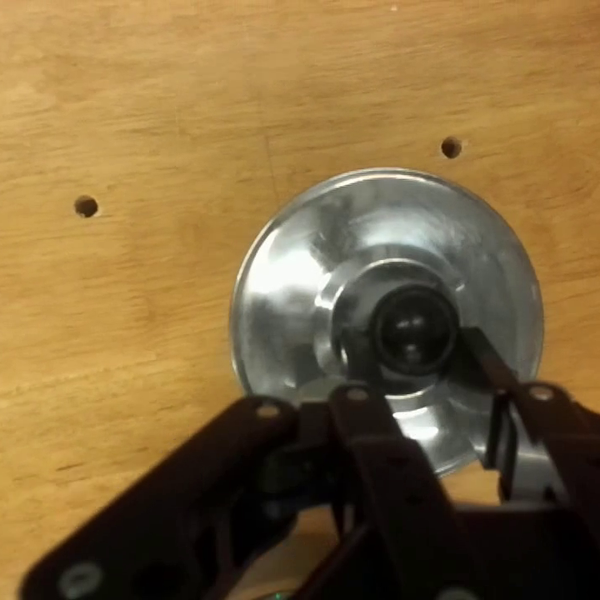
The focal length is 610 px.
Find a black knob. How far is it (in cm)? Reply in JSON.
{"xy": [414, 315], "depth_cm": 17.1}
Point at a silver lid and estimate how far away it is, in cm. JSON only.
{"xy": [385, 227], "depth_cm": 18.7}
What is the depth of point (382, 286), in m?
0.182
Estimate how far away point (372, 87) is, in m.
0.268
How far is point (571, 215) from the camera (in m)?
0.276
